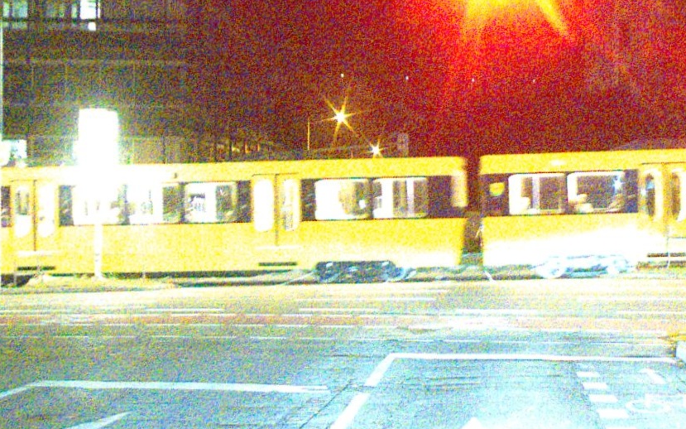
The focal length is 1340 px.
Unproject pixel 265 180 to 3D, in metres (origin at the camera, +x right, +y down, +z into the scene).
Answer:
(-2.21, -0.91, 39.28)

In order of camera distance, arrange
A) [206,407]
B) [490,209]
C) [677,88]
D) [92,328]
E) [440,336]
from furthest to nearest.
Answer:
[677,88]
[490,209]
[92,328]
[440,336]
[206,407]

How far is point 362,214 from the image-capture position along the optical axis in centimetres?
3867

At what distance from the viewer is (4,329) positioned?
21.0 metres

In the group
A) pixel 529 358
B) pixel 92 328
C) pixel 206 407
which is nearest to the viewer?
pixel 206 407

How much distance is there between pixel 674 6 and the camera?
240 ft

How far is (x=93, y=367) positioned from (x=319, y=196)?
27.1 metres

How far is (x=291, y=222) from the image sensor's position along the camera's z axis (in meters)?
39.1

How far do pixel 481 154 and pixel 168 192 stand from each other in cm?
916

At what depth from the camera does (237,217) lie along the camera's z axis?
39.5m

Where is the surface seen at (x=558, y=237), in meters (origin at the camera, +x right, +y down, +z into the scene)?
(6.07, 0.60, 37.45)

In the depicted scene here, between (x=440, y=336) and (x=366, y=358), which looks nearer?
(x=366, y=358)

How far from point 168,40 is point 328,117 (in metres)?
11.9

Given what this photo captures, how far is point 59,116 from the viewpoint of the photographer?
73920 mm

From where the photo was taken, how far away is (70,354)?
16.0 metres

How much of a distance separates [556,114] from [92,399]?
61845mm

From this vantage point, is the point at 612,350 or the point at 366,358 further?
the point at 612,350

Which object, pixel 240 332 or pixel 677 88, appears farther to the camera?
pixel 677 88

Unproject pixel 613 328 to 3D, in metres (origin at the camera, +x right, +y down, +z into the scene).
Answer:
(4.14, 1.67, 20.21)

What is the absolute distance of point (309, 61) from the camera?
4377 cm

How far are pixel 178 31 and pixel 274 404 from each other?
63082mm

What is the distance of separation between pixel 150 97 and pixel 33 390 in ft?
200

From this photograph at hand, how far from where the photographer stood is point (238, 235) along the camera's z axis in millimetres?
39465
